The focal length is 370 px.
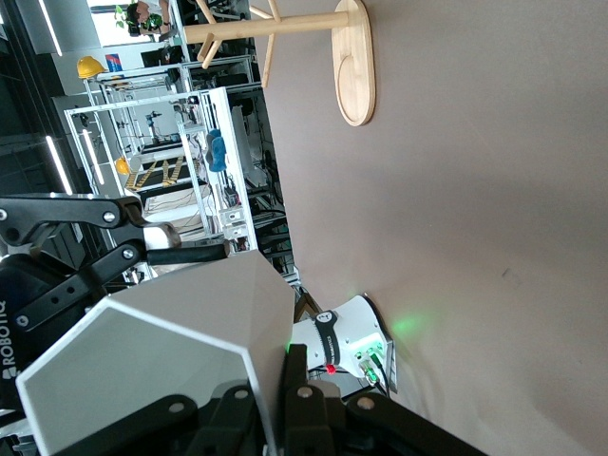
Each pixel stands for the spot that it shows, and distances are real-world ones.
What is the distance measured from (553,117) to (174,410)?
0.416m

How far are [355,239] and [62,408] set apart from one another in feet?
2.658

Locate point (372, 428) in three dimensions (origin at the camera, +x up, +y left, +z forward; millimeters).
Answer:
(-55, -18, 101)

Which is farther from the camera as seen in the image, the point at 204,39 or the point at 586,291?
the point at 204,39

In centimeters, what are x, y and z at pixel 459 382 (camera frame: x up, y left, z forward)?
(-26.8, -26.8, 63.9)

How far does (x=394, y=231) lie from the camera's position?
72.1 centimetres

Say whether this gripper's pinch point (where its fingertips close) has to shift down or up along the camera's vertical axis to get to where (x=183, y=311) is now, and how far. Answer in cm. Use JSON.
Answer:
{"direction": "up", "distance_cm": 3.1}

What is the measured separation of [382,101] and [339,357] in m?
0.559

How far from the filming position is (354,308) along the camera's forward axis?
893 millimetres

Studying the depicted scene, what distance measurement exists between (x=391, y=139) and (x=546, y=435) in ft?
1.606

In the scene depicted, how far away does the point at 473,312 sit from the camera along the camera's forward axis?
554 mm

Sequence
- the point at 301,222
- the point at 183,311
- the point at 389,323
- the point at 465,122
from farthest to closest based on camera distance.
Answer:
the point at 301,222
the point at 389,323
the point at 465,122
the point at 183,311

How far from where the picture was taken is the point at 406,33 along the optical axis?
53.6 cm

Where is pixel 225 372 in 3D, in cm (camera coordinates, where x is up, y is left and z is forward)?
(-6.8, 3.9, 17.5)

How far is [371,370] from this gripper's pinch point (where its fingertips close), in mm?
766

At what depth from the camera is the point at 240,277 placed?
16.2 centimetres

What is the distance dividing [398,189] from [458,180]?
0.528 ft

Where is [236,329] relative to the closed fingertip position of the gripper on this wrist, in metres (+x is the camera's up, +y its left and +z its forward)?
(0.026, 0.013, -0.039)

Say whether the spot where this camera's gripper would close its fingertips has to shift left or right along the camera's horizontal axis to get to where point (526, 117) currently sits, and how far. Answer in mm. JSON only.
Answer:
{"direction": "right", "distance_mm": 246}

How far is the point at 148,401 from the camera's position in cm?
15.8

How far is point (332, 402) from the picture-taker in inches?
4.70

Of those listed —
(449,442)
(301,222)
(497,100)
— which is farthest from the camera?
(301,222)

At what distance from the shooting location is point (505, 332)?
0.500 metres

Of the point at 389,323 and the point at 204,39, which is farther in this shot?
the point at 389,323

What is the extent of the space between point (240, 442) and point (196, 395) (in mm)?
92

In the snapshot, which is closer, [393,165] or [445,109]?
[445,109]

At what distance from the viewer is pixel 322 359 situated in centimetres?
83.5
